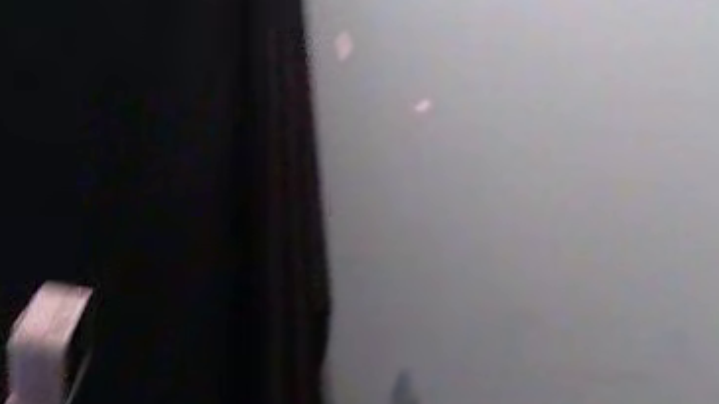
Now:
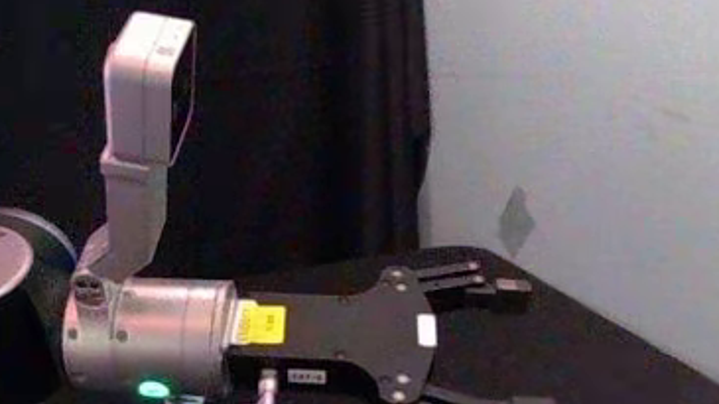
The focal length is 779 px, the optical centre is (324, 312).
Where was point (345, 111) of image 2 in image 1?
[253, 292]
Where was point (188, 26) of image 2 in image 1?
[86, 295]
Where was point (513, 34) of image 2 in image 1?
[397, 237]
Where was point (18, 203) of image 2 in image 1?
out of view
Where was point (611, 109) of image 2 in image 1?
[477, 311]
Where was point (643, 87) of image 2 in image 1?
[500, 296]
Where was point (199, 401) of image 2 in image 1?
out of view
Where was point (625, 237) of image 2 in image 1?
out of view
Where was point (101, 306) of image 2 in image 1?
out of view
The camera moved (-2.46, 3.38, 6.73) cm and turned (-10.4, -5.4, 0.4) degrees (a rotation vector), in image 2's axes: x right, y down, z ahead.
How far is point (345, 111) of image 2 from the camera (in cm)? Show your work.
Match in image 1: (253, 292)
Lens distortion: small
Without the rotation = (253, 292) rotated by (10.4, 5.4, -0.4) degrees = (325, 149)
Disparity in y = 149 - 111 = 38 px
Pixels from centre = 149 - 312 = -163 px
Depth = (focal length × move down - pixels from centre × move ahead) / disparity = (779 × 3.38 - (-163) × 6.73) / 38 = (2633.02 - (-1096.99)) / 38 = 3730.01 / 38 = 98.2 cm
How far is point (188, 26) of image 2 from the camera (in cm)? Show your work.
Match in image 1: (86, 295)
Lens distortion: small
Without the rotation = (86, 295) rotated by (10.4, 5.4, -0.4) degrees = (160, 155)
Disparity in y = 155 - 26 = 129 px
Pixels from centre = 155 - 312 = -157 px
Depth = (focal length × move down - pixels from centre × move ahead) / disparity = (779 × 3.38 - (-157) × 6.73) / 129 = (2633.02 - (-1056.61)) / 129 = 3689.63 / 129 = 28.6 cm
